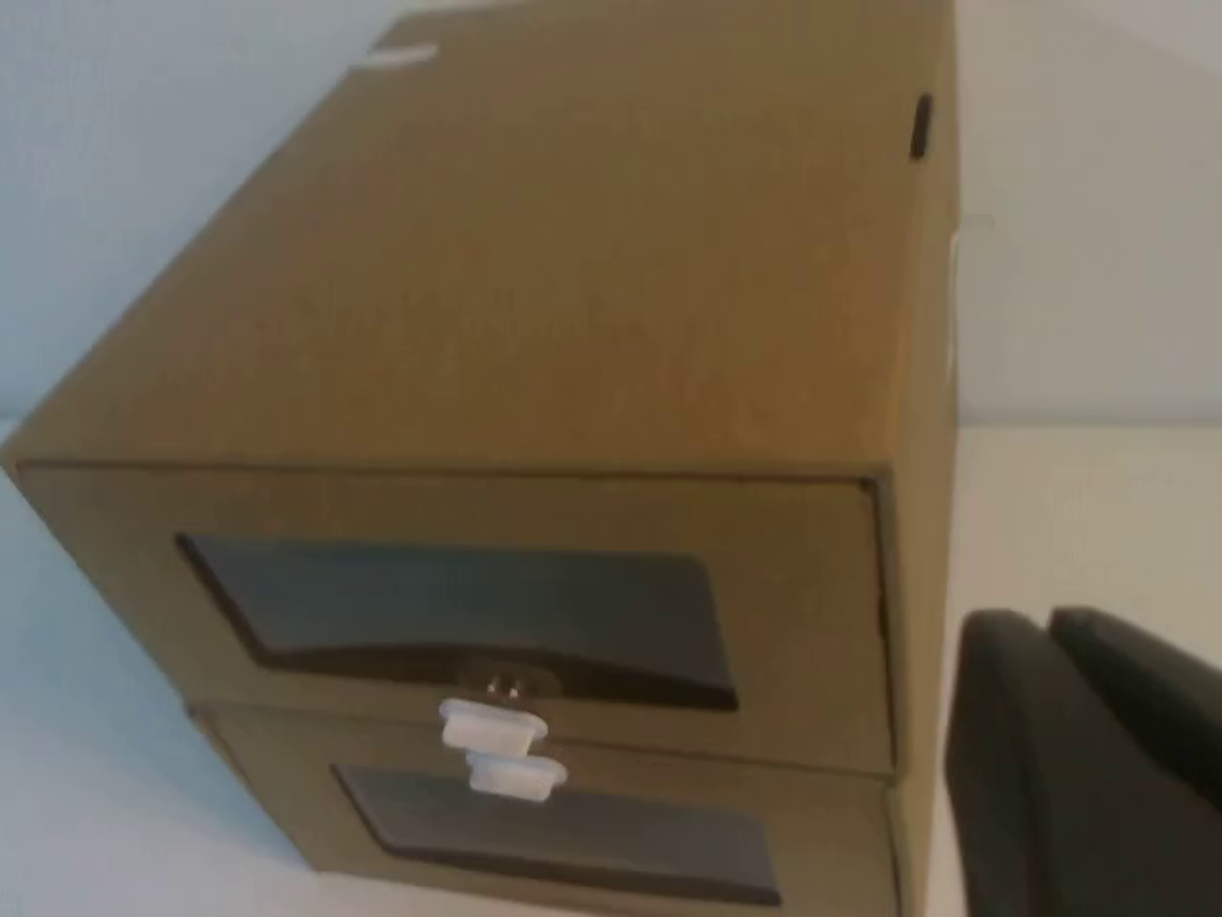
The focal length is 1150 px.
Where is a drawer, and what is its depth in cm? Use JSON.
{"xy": [669, 835], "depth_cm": 44.8}
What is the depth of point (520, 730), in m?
0.393
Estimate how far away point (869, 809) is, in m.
0.391
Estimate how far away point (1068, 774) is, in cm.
8.3
